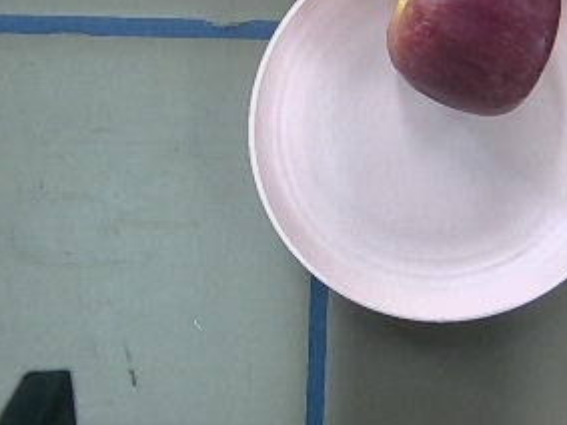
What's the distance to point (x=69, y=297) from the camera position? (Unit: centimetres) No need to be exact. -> 52 cm or so.
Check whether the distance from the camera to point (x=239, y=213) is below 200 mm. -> No
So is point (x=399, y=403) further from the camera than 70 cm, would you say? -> No
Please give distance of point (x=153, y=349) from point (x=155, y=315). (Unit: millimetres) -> The distance is about 20 mm.
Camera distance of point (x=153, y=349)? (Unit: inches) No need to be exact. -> It's 21 in away.
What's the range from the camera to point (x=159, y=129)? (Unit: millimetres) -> About 498 mm from the camera.
